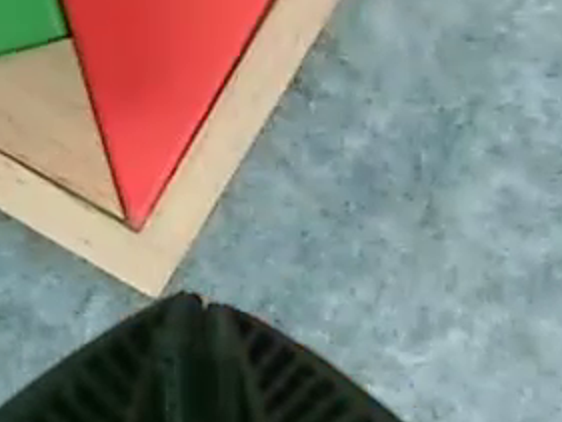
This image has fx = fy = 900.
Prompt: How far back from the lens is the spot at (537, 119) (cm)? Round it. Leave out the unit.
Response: 17

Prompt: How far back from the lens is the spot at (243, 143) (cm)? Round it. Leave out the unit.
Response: 17

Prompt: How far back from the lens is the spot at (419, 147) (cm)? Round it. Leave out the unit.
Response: 18

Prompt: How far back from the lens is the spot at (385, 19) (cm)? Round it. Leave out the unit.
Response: 17

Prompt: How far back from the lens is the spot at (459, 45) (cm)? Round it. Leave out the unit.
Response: 17

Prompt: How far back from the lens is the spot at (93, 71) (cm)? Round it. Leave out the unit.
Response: 16

